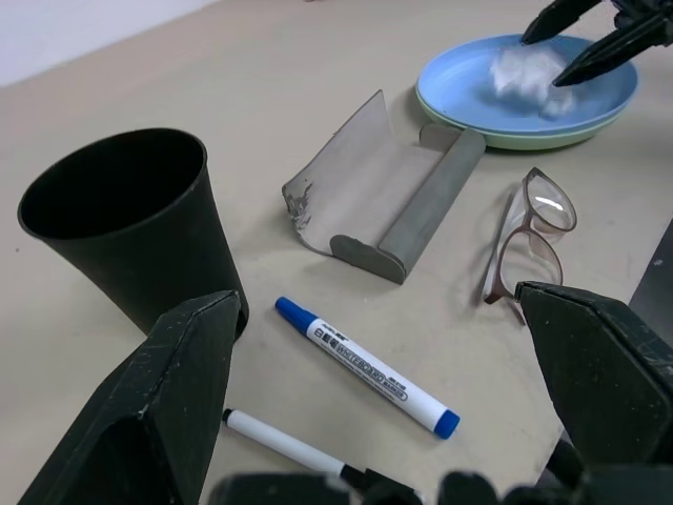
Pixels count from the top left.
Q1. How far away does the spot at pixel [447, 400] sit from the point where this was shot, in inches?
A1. 8.2in

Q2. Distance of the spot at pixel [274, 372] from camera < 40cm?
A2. Yep

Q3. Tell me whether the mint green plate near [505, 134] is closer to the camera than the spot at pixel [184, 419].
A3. Nope

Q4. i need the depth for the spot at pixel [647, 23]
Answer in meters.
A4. 0.286m

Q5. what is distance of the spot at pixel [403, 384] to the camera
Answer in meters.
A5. 0.206m

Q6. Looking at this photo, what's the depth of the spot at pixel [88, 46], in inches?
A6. 23.7in

